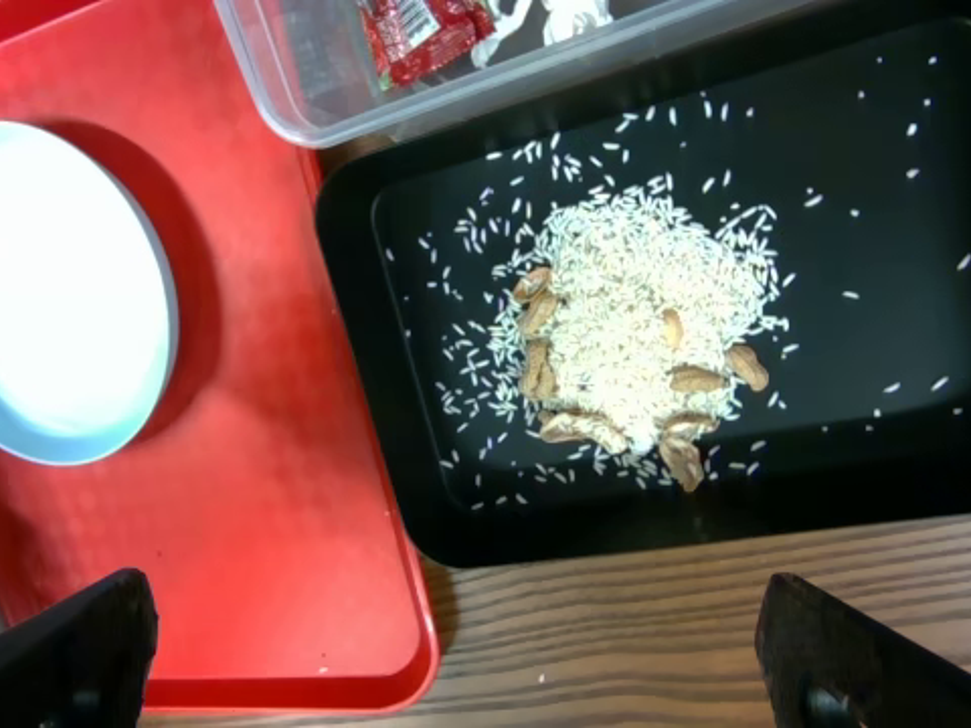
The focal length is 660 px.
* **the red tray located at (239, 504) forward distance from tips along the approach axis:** 231 mm
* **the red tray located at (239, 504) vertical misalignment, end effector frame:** 155 mm down
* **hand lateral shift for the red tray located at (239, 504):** 123 mm to the left
